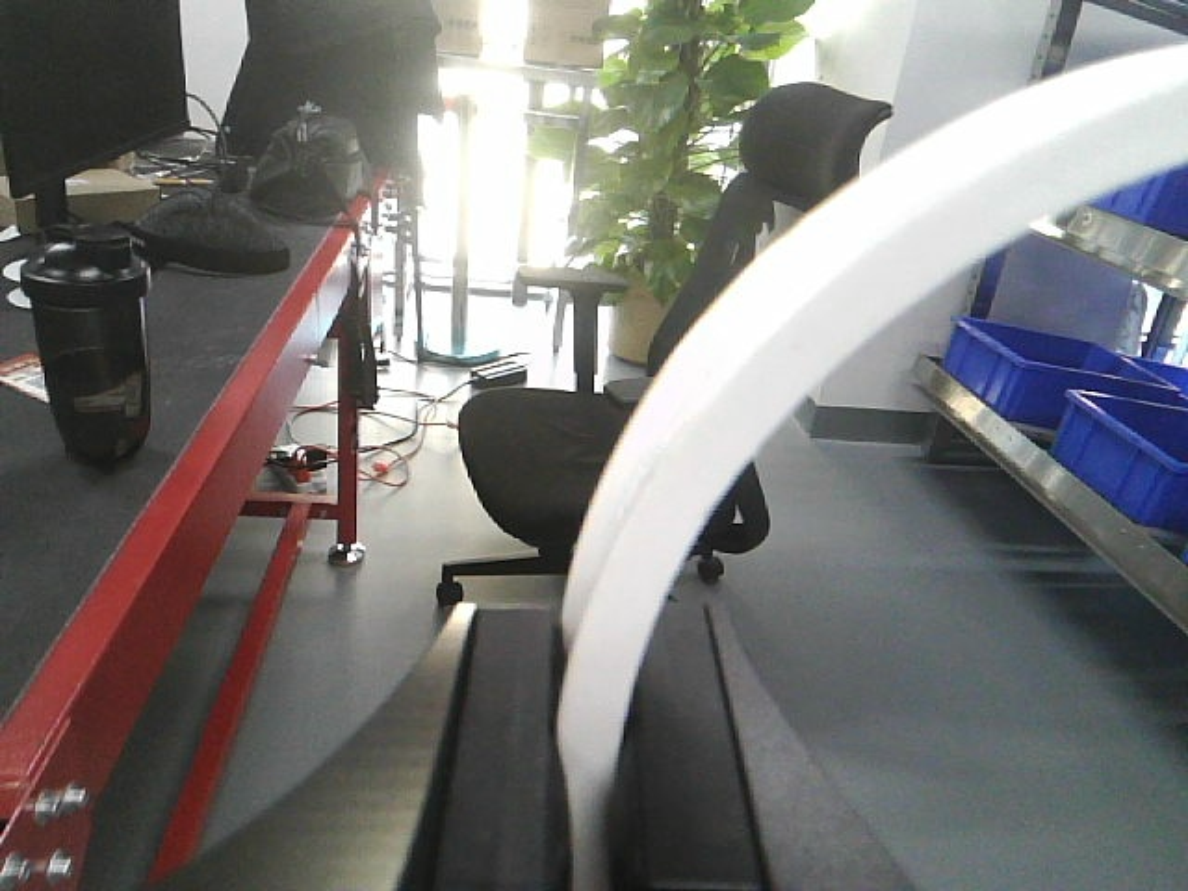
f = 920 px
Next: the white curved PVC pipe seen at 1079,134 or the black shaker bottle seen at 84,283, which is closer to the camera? The white curved PVC pipe.
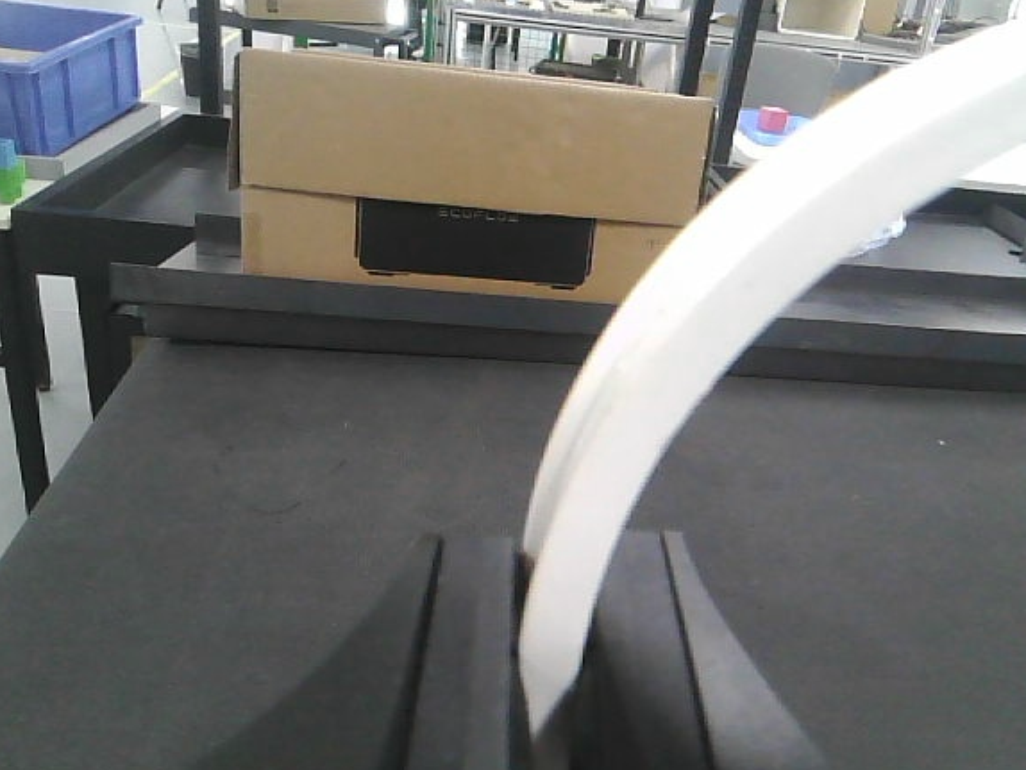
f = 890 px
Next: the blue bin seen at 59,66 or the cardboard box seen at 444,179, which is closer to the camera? The cardboard box.
